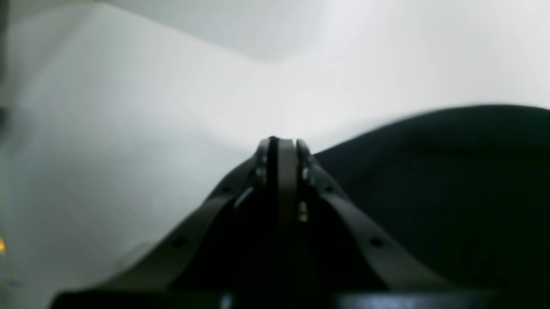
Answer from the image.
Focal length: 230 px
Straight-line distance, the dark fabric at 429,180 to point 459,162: 0.028 meters.
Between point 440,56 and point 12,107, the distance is 0.348 meters.
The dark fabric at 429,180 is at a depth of 0.164 meters.
